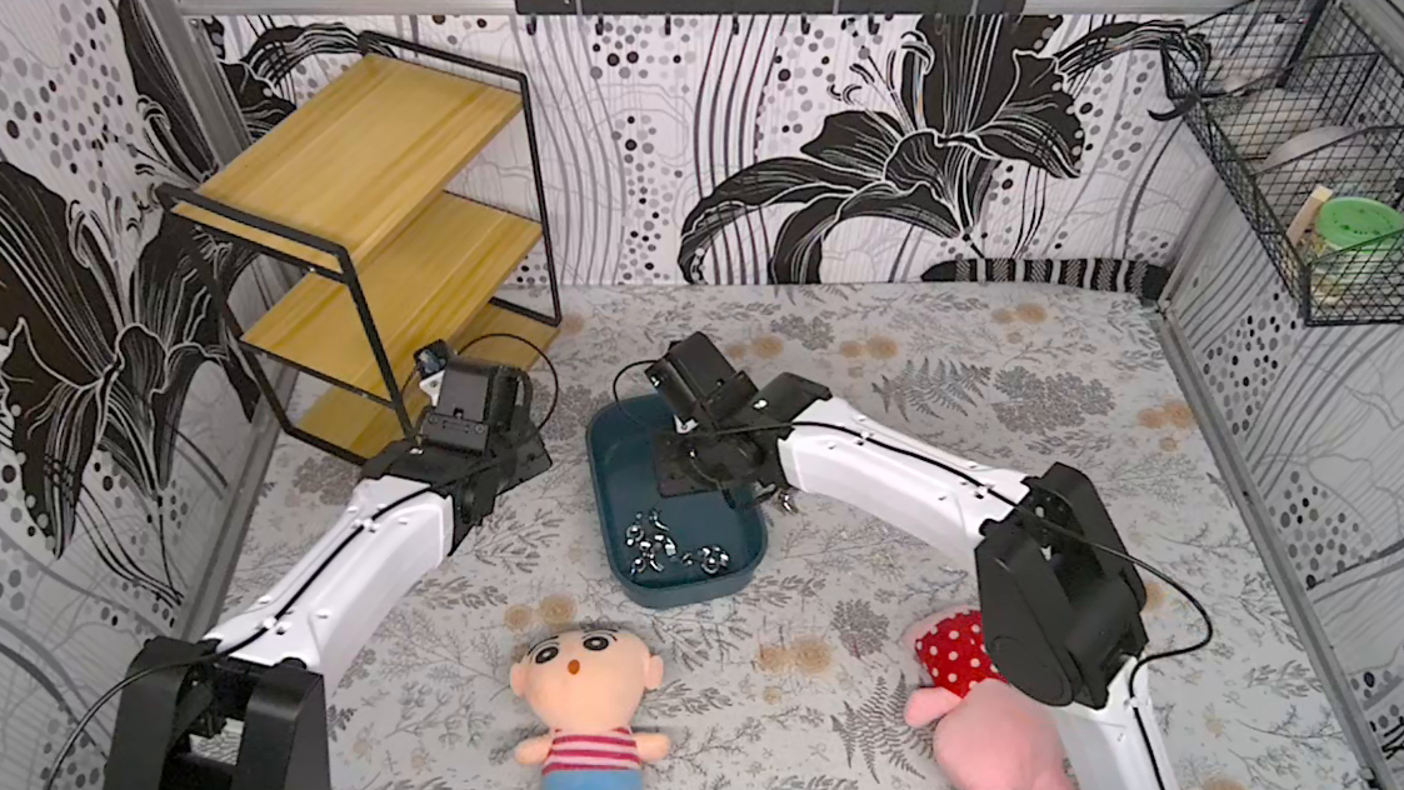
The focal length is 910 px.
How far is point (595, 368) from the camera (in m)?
1.156
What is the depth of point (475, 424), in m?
0.684
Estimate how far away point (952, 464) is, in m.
0.605
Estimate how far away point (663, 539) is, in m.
0.983
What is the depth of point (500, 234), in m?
1.060
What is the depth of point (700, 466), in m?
0.816
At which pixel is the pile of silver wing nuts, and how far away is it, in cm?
(650, 548), 97.9 cm
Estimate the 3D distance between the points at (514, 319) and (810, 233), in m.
0.408
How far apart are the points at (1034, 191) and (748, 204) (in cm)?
36.6
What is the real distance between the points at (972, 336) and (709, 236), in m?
0.367
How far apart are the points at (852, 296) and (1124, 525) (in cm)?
43.8
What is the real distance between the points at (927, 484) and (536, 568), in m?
0.511
